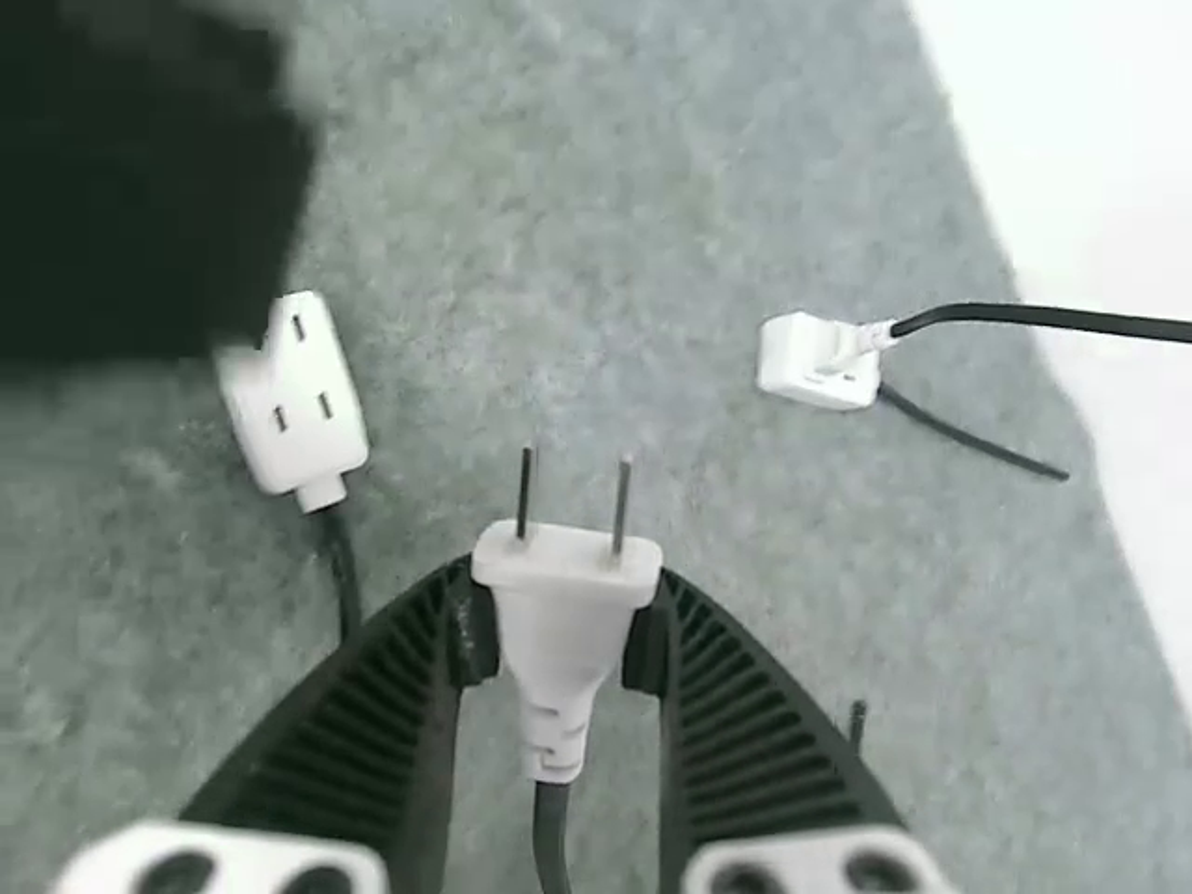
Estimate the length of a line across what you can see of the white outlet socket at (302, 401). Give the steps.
True span ~ 3.2 cm
Edge pixels: (233, 425), (353, 385)
Span in the image = sqrt((353 - 233)**2 + (425 - 385)**2) = 126 px
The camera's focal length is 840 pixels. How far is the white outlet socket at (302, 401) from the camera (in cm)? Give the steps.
Distance = focal length * true span / span in the image = 840 * 3.2 / 126 = 21.3 cm
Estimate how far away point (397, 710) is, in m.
0.094
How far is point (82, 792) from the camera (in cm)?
20.9
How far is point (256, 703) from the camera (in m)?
0.231
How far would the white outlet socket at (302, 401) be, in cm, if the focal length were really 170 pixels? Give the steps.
Distance = focal length * true span / span in the image = 170 * 3.2 / 126 = 4.3 cm
